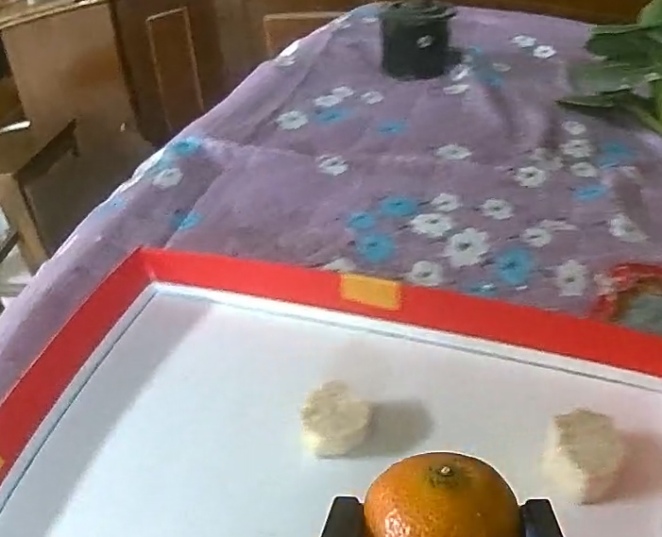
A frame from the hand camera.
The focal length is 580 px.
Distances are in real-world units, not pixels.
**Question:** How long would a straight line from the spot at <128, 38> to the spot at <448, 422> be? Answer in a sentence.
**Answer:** distance from the spot at <128, 38> to the spot at <448, 422> is roughly 139.2 cm

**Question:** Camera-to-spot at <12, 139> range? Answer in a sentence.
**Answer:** The z-distance from the camera to the spot at <12, 139> is 130.1 cm.

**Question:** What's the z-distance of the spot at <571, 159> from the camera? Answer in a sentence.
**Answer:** The spot at <571, 159> lies at roughly 36.7 cm from the camera.

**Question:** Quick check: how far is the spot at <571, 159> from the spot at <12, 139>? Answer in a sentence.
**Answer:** A straight line from the spot at <571, 159> to the spot at <12, 139> would be 137.5 cm long.

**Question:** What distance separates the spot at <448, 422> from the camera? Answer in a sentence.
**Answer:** The distance between the lens and the spot at <448, 422> is 20.8 cm.

